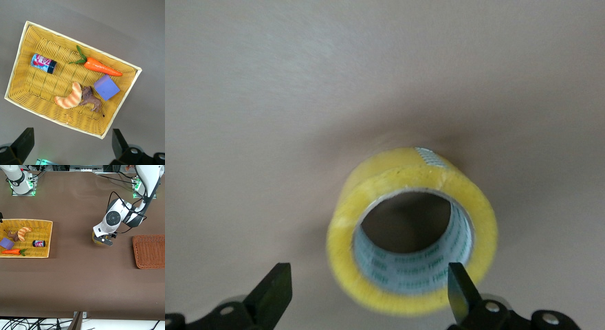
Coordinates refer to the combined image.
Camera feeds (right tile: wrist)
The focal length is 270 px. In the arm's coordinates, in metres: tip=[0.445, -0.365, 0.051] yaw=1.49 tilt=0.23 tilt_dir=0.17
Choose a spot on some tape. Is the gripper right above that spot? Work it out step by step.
Tape: at (372, 186)
Going straight down, the gripper lands at: (370, 226)
Gap right in the picture ≈ 0.003 m
Gap up in the picture ≈ 0.054 m
Picture right, in the arm's axes = (cos(yaw), sin(yaw)) = (cos(1.49), sin(1.49)) = (0.081, 0.997)
Picture up, in the arm's axes = (-sin(yaw), cos(yaw)) = (-0.997, 0.081)
Move = gap right × picture right + gap up × picture up = 0.003 × (0.081, 0.997) + 0.054 × (-0.997, 0.081) = (-0.054, 0.007) m
Target = tip + move = (0.445, -0.365) + (-0.054, 0.007) = (0.391, -0.358) m
Distance to move = √((-0.054)² + 0.007²) = 0.054 m
Lined up (within 0.02 m)? 0.054 ≥ 0.02, so no
